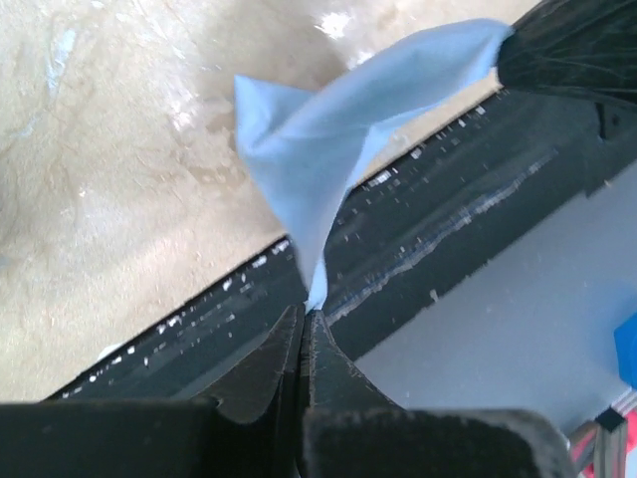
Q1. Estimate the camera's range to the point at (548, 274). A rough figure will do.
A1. Roughly 35 centimetres.

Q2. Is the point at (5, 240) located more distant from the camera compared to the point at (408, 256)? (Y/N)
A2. N

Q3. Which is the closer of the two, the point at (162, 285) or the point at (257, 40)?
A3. Going with the point at (257, 40).

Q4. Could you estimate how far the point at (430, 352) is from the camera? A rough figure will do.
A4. The depth is 32 centimetres.

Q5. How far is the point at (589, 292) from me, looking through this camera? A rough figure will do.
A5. Its depth is about 39 centimetres.

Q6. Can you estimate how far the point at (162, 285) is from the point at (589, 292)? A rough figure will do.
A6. My estimate is 38 centimetres.

